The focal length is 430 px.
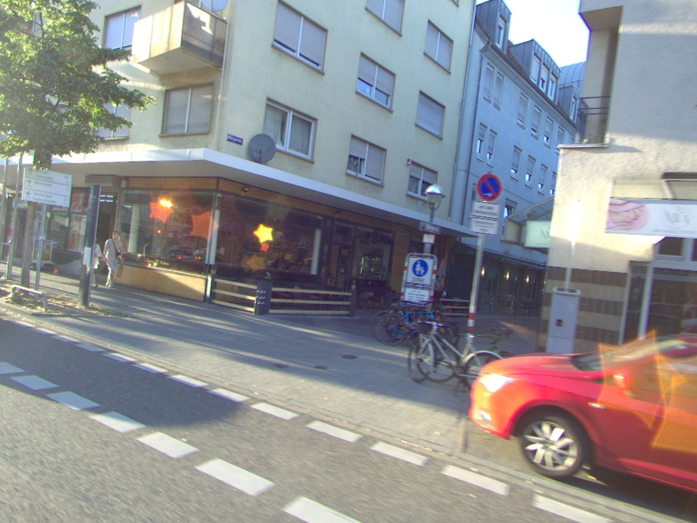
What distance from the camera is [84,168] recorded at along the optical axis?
13962mm

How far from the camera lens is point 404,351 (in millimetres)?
9071

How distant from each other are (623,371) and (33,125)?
11.2m

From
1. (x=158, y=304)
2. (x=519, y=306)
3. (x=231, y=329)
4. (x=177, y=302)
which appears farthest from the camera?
(x=519, y=306)

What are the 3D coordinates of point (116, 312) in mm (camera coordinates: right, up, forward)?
(-5516, -1156, 9923)

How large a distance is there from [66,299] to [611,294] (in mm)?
12360

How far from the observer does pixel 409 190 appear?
1980 centimetres

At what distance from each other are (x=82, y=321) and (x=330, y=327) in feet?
18.6

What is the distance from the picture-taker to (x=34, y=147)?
8801mm

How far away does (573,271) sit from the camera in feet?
27.0

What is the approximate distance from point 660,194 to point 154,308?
11.2 m

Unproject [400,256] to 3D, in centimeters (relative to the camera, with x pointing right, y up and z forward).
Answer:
(232, 19, 1941)

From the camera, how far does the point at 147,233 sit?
1600cm

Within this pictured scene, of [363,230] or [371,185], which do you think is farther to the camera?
[363,230]

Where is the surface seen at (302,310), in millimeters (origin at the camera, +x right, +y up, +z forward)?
(-1585, -1612, 14448)

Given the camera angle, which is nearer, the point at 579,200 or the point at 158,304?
the point at 579,200

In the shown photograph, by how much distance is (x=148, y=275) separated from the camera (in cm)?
1376

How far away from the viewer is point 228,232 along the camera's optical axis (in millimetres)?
18391

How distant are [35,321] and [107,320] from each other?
4.10 ft

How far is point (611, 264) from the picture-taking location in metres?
7.97

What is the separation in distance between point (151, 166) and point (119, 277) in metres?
3.97

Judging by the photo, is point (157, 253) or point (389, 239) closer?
point (157, 253)

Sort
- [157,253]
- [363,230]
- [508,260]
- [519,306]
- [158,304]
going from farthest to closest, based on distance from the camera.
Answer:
[519,306] → [508,260] → [363,230] → [157,253] → [158,304]
